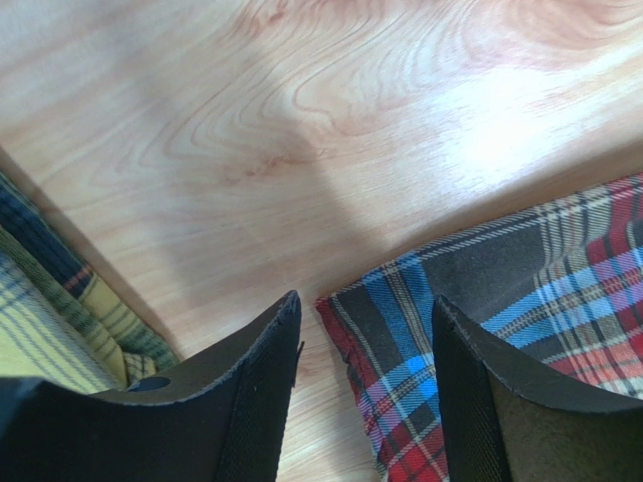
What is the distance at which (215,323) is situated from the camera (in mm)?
162

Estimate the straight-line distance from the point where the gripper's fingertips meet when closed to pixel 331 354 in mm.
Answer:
36

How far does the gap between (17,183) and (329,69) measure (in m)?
0.099

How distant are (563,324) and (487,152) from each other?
7.6 centimetres

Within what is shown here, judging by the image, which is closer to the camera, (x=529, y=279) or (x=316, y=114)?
(x=316, y=114)

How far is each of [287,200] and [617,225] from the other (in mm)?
119

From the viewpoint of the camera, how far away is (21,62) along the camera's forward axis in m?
0.126

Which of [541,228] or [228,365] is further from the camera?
[541,228]

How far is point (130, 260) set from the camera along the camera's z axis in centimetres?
15.1

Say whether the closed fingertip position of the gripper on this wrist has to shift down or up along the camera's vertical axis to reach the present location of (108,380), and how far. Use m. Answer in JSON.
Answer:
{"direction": "down", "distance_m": 0.020}

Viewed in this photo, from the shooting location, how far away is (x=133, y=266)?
5.97 inches

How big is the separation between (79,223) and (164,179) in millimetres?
31

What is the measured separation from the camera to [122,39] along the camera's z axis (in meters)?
0.125

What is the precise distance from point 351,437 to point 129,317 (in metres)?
0.106

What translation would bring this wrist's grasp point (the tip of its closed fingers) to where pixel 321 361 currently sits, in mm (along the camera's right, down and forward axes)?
(-15, 28, 25)

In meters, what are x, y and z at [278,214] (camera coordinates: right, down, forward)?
(-0.014, -0.009, 0.148)

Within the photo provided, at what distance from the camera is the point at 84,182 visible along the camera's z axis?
5.50 inches

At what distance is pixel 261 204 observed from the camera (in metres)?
0.146

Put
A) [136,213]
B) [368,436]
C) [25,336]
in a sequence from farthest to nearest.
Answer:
1. [368,436]
2. [136,213]
3. [25,336]

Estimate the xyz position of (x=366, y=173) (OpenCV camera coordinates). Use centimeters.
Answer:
(1.5, -2.2, 14.4)

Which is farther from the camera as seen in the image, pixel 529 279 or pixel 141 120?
pixel 529 279

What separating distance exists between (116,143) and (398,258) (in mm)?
97

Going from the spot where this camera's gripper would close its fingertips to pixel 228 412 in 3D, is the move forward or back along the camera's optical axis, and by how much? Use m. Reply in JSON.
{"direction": "back", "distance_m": 0.077}

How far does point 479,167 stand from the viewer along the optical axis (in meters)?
0.145

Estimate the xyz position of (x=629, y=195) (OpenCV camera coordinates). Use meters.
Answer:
(0.106, -0.016, 0.138)

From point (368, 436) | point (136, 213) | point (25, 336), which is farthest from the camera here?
point (368, 436)

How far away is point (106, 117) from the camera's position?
0.435 feet
